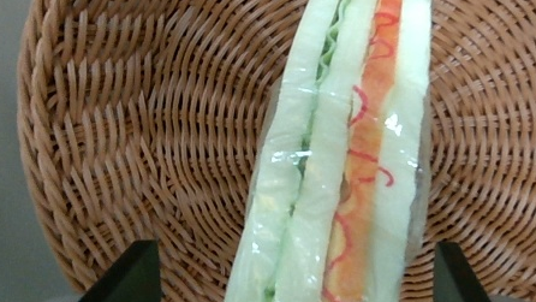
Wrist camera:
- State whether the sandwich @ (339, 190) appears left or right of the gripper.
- Right.
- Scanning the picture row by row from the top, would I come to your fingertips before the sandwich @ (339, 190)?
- No.
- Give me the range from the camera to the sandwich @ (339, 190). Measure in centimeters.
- 14 cm.
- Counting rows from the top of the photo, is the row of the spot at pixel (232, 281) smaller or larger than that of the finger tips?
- Larger.
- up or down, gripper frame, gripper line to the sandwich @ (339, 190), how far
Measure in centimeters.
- 3 cm up.
